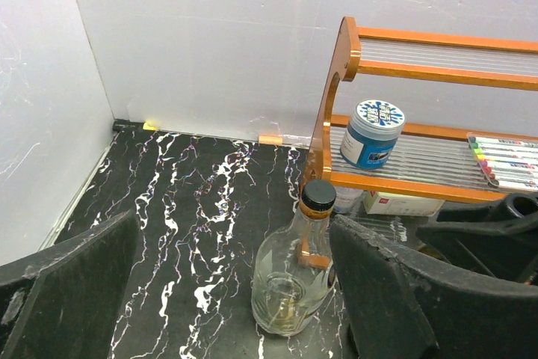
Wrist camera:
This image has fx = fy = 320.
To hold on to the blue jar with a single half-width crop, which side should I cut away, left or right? left
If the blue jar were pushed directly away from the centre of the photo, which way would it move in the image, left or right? right
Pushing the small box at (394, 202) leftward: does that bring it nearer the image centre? yes
